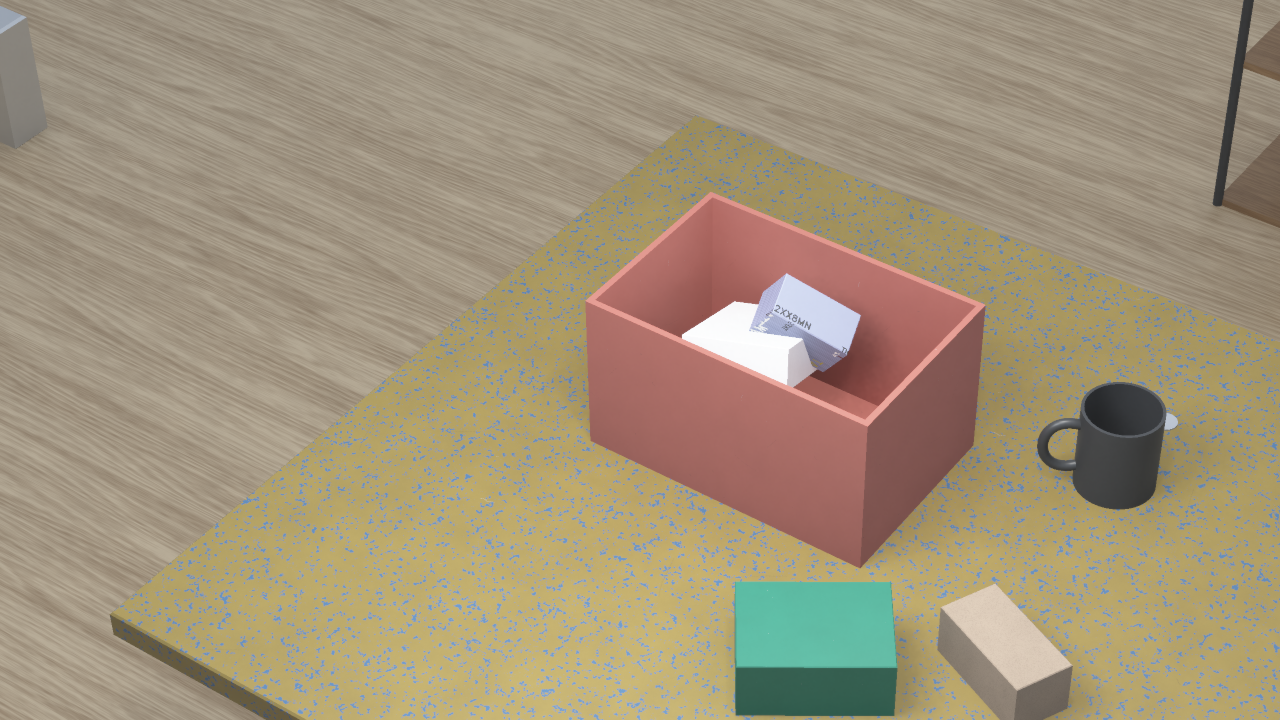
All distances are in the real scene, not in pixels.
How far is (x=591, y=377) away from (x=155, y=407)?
1.27 metres

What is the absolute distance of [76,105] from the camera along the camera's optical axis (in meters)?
4.15

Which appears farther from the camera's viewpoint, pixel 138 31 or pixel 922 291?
pixel 138 31

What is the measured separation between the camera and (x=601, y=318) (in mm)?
2438

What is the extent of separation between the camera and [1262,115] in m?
4.08

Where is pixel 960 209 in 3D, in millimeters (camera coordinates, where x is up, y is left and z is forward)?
(218, -465, 3914)

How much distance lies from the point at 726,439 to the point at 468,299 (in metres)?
1.39

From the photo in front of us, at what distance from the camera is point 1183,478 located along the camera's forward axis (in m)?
2.50

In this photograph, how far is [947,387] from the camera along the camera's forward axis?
242.4 centimetres

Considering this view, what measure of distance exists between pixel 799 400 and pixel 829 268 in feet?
0.71

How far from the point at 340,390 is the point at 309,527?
46.22 inches

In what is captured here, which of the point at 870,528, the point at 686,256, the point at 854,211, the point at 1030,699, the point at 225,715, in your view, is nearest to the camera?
the point at 1030,699

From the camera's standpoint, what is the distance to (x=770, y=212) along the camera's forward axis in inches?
110.87

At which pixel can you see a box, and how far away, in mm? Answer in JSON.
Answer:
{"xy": [1004, 656], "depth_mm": 2254}

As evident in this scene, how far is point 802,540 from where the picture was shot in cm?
243.9

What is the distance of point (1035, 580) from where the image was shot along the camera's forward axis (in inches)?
94.39

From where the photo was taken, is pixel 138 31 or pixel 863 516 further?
pixel 138 31

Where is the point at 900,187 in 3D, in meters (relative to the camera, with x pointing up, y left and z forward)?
(0.253, -0.382, 3.957)
